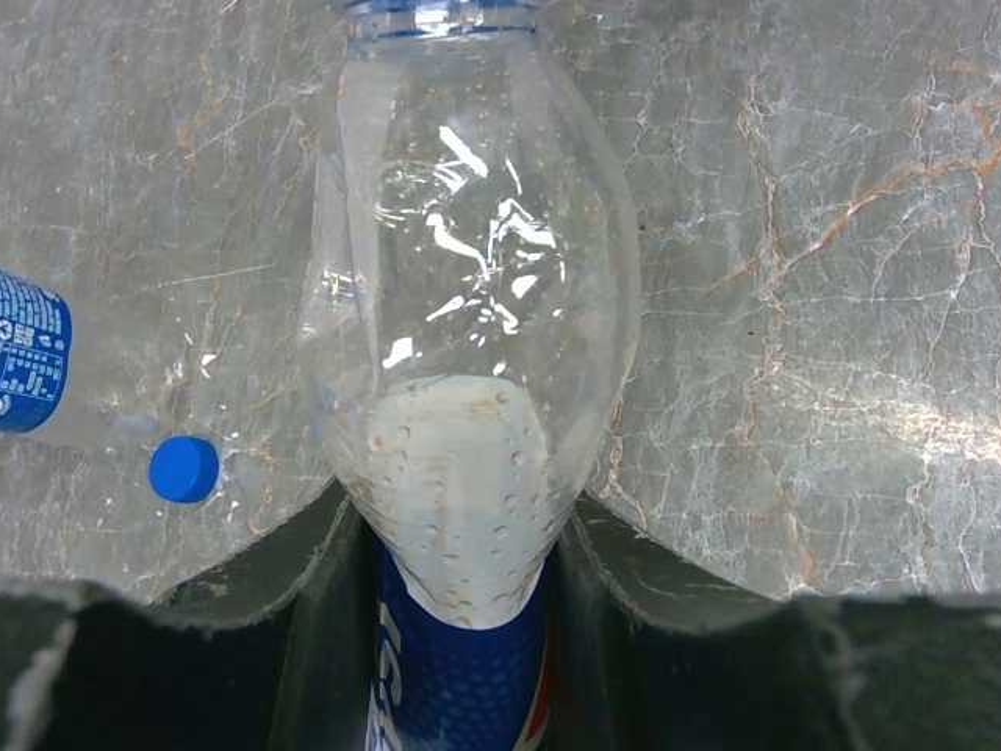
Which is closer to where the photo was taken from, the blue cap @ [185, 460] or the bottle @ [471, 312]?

The bottle is the nearer one.

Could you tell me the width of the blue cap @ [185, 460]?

I'd estimate 3.1 cm.

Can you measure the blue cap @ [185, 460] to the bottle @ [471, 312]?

25.6 cm

